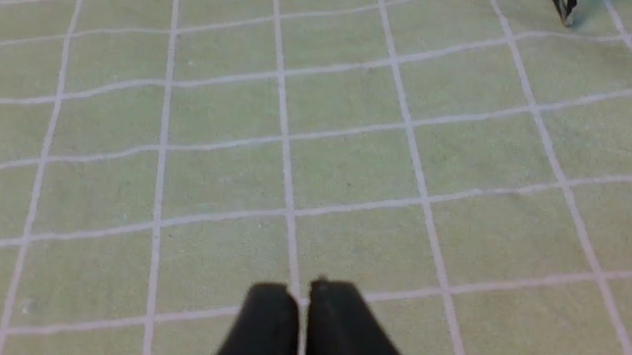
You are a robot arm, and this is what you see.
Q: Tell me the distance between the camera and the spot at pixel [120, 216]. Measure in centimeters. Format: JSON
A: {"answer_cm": 32.5}
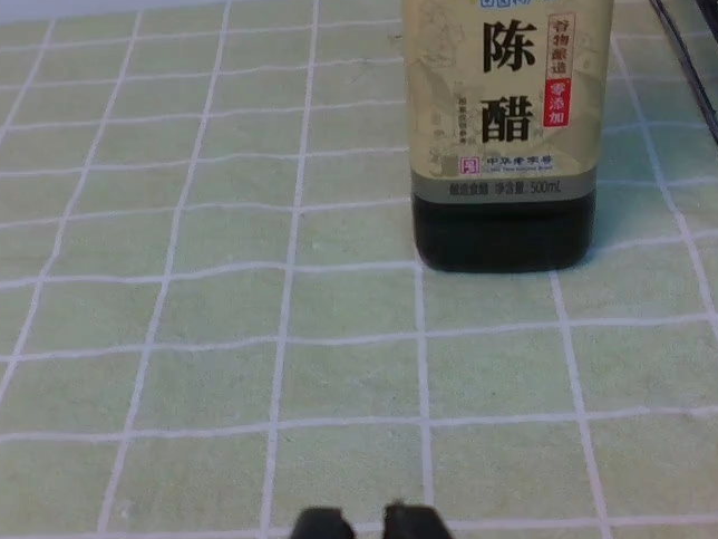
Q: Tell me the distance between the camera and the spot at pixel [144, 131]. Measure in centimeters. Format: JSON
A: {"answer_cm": 46.9}
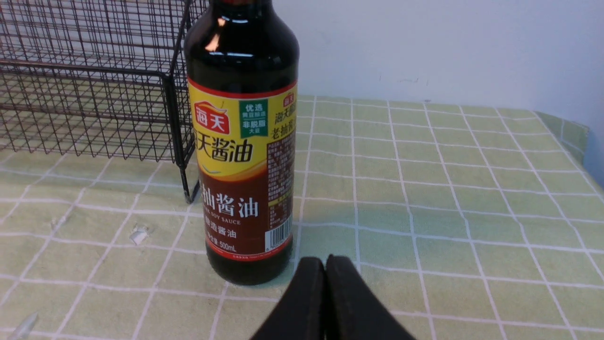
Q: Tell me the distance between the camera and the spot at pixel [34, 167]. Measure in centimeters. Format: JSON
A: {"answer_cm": 42.5}
